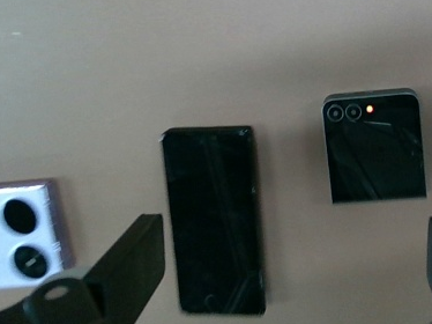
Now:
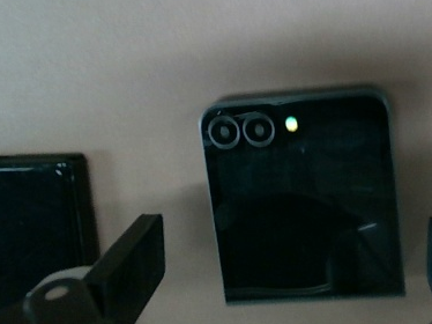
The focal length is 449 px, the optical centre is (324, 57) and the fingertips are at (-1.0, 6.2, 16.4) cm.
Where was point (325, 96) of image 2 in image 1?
[386, 94]
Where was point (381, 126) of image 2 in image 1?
[415, 110]
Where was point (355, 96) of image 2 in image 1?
[401, 95]
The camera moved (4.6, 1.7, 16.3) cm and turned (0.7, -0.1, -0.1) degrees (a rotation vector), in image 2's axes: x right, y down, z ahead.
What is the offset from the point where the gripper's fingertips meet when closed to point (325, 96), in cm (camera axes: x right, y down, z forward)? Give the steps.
Same point in image 1: (386, 94)
Lens distortion: small
Without the rotation = (386, 94) rotated by (-0.7, 0.1, 0.1) degrees = (387, 100)
Parallax in x = 387 - 325 = 62 px
Pixels from centre = 387 - 324 = 63 px
Depth = (focal length * move right - pixels from centre * move ahead) / parallax = (449 * 4.6 - 63 * 16.3) / 62 = (2065.4 - 1026.9) / 62 = 1038.5 / 62 = 16.8 cm
Right of the camera = (x - centre x) * depth / focal length = (325 - 324) * 16.8 / 449 = 0.0 cm
Down from the camera = (y - centre y) * depth / focal length = (96 - 57) * 16.8 / 449 = 1.5 cm
Offset = (right, down, depth) - fingertips = (0.0, 1.5, 16.8) - (-1.0, 6.2, 16.4) = (1.0, -4.7, 0.4) cm
Would the fingertips close on that exact spot? no
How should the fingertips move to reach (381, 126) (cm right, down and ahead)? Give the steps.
Same point in image 1: (415, 110)
Lens distortion: small
Without the rotation = (415, 110) rotated by (-0.7, 0.1, 0.1) degrees = (416, 116)
Parallax in x = 416 - 381 = 35 px
Pixels from centre = 416 - 324 = 92 px
Depth = (focal length * move right - pixels from centre * move ahead) / parallax = (449 * 4.6 - 92 * 16.3) / 35 = (2065.4 - 1499.6) / 35 = 565.8 / 35 = 16.2 cm
Right of the camera = (x - centre x) * depth / focal length = (381 - 324) * 16.2 / 449 = 2.1 cm
Down from the camera = (y - centre y) * depth / focal length = (126 - 57) * 16.2 / 449 = 2.5 cm
Offset = (right, down, depth) - fingertips = (2.1, 2.5, 16.2) - (-1.0, 6.2, 16.4) = (3.1, -3.7, -0.2) cm
Would the fingertips close on that exact spot? no
